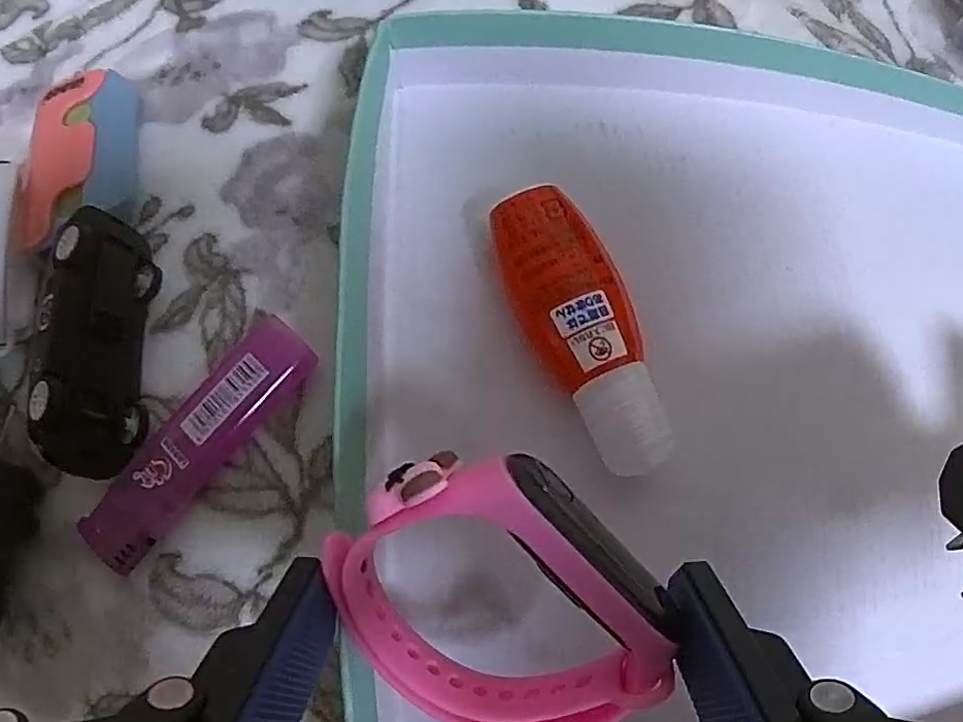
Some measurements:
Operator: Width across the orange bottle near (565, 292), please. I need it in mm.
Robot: 25 millimetres
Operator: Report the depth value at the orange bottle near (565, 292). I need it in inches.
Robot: 5.8 inches
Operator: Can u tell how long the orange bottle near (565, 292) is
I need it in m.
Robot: 0.076 metres
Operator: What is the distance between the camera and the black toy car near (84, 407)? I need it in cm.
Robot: 13.4 centimetres
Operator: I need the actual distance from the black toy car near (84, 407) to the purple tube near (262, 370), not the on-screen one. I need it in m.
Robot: 0.048 metres
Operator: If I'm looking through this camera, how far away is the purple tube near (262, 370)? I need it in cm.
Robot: 15.2 centimetres
